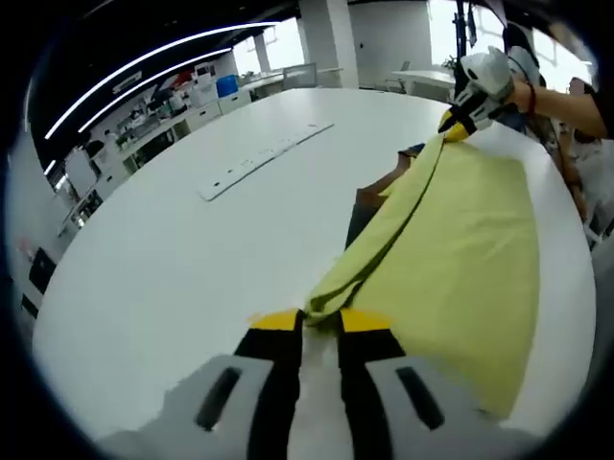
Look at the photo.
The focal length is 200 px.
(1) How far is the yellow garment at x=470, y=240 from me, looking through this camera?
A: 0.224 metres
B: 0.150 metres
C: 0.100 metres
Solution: B
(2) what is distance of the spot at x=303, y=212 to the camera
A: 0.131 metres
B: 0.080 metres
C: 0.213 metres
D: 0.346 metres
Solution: C
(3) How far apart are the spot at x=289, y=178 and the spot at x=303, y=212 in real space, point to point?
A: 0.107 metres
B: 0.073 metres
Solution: B
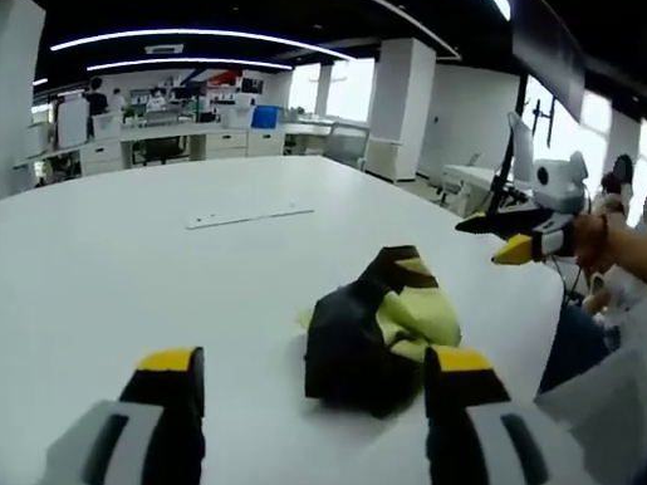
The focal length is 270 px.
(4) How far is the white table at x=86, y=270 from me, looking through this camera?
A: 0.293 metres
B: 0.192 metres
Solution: A
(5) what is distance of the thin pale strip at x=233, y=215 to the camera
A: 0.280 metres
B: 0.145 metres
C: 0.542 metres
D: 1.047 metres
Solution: C
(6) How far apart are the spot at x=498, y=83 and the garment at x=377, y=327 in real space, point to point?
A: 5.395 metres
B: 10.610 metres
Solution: A
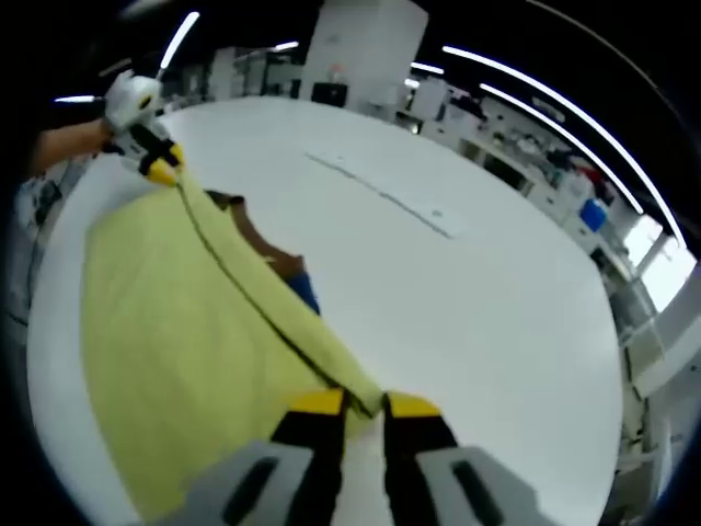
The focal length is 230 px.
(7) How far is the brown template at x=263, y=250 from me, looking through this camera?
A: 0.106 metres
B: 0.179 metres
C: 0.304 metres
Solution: B
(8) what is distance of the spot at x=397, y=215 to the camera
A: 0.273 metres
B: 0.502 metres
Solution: A
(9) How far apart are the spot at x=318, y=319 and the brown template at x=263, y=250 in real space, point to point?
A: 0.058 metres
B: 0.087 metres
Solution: B
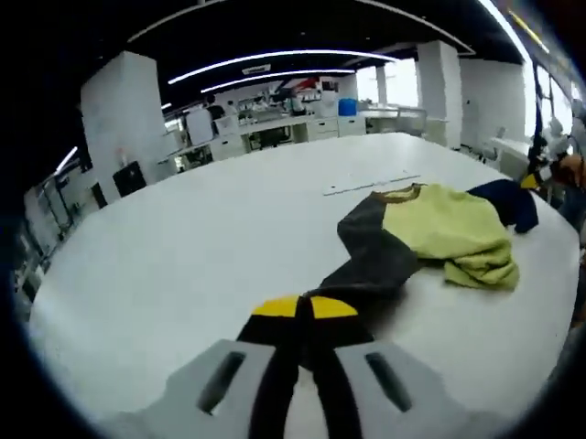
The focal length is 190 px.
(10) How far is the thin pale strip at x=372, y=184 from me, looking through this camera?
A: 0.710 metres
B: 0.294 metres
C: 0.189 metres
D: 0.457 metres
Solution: D
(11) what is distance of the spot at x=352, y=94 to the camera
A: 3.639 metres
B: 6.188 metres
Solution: B
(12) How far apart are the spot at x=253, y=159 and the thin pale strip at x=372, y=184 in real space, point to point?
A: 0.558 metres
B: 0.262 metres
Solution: A
